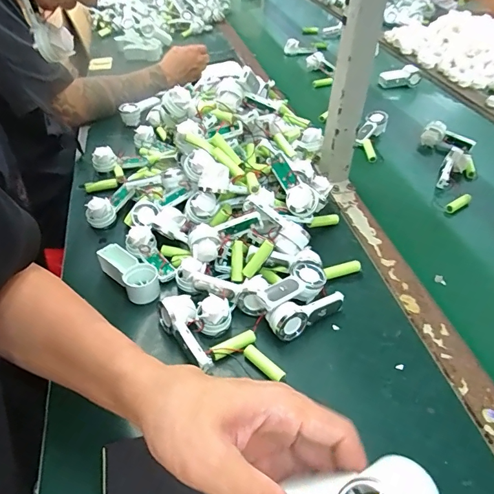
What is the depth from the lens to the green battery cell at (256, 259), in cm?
49.4
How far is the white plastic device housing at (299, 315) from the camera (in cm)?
46.2
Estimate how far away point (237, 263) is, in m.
0.496
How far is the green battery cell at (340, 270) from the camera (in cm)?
52.6
